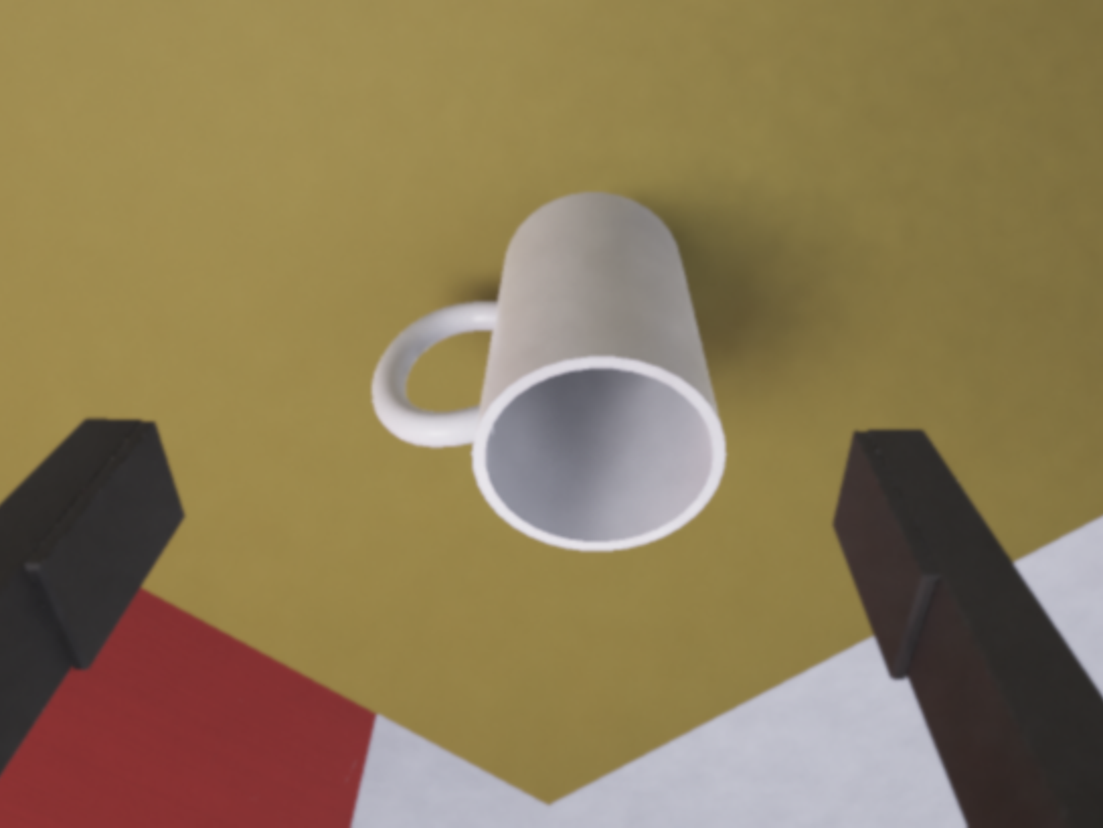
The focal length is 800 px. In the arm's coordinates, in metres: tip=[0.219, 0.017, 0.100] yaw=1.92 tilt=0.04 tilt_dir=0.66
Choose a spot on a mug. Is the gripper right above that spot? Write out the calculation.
Mug: pixel (581, 424)
Spot straight below the gripper: (548, 97)
Offset right in the image ≈ 0.012 m
Offset up in the image ≈ -0.097 m
Image right, in the arm's axes = (cos(yaw), sin(yaw)) = (cos(1.92), sin(1.92)) = (-0.342, 0.940)
Image up, in the arm's axes = (-sin(yaw), cos(yaw)) = (-0.940, -0.342)
Move = offset right × image right + offset up × image up = 0.012 × (-0.342, 0.940) + (-0.097) × (-0.940, -0.342) = (0.087, 0.044) m
Goal = tip + move = (0.219, 0.017) + (0.087, 0.044) = (0.306, 0.061) m
Length of the move = √(0.087² + 0.044²) = 0.097 m
Lined up (within 0.02 m)? 0.097 ≥ 0.02, so no
